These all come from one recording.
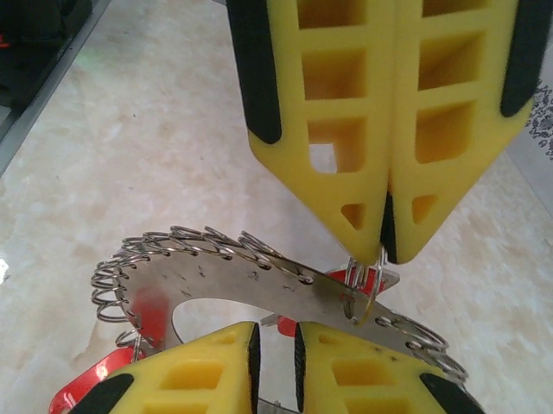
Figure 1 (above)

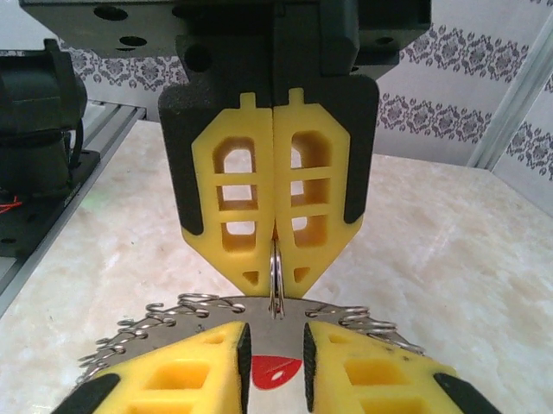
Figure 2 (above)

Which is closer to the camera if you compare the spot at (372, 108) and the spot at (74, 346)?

the spot at (372, 108)

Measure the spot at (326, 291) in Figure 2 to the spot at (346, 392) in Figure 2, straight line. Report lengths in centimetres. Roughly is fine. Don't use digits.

twenty-seven centimetres

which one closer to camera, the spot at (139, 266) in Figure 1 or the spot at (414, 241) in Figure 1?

the spot at (414, 241) in Figure 1

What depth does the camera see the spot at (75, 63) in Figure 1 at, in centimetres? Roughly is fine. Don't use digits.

thirty-three centimetres

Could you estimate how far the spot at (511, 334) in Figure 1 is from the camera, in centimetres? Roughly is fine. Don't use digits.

thirty-four centimetres

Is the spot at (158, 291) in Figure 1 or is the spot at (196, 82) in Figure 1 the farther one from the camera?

the spot at (196, 82) in Figure 1

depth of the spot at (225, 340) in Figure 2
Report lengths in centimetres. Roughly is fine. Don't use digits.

eight centimetres

